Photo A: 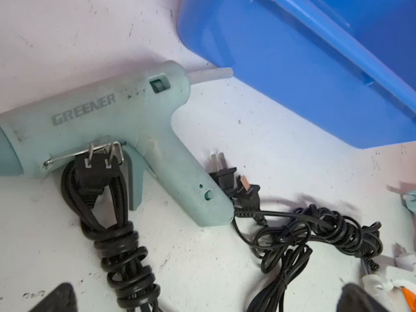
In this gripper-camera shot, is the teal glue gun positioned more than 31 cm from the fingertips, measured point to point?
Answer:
No.
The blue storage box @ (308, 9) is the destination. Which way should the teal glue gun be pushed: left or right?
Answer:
Right.
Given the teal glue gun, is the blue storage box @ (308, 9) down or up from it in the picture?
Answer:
Up.
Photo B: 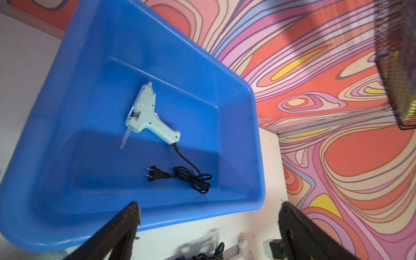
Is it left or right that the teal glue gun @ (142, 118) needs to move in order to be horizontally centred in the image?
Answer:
Right.
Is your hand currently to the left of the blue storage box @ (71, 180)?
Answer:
No.
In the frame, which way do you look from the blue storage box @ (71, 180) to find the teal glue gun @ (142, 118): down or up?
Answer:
Up.
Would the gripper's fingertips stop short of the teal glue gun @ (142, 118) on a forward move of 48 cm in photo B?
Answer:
No.
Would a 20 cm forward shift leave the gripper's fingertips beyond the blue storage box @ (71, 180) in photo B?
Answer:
Yes.
